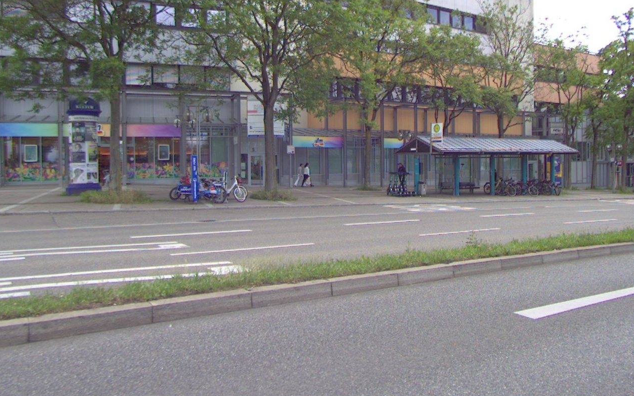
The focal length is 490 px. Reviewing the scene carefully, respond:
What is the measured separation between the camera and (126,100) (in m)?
30.3

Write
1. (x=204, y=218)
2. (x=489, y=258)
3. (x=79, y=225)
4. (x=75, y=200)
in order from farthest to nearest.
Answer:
(x=75, y=200), (x=204, y=218), (x=79, y=225), (x=489, y=258)

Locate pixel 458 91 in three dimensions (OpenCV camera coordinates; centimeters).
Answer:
(851, -618, 2973)

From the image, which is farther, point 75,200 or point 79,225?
point 75,200

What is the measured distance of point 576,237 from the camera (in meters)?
8.88

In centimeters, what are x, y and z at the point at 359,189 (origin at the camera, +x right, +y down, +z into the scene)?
(241, -49, 2850)

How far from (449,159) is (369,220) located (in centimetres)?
1712

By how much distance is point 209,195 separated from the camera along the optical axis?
2056cm

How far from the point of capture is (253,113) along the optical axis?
30038 millimetres

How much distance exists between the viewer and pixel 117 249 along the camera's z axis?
8.80 meters

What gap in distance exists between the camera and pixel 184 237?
10547 mm

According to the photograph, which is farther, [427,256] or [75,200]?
[75,200]

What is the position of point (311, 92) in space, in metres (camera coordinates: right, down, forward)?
(-0.24, -4.60, 22.27)

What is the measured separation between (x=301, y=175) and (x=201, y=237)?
2278cm

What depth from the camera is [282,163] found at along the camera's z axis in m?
34.5

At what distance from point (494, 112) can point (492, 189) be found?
916 cm

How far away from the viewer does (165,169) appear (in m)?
31.4

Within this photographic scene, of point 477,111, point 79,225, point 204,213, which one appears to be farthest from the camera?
point 477,111

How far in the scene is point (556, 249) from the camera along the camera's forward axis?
8155 mm

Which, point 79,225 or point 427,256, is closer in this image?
point 427,256

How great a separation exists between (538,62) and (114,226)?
35821 mm

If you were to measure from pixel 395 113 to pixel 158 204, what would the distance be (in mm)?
26184

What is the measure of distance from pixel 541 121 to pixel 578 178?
1083 centimetres
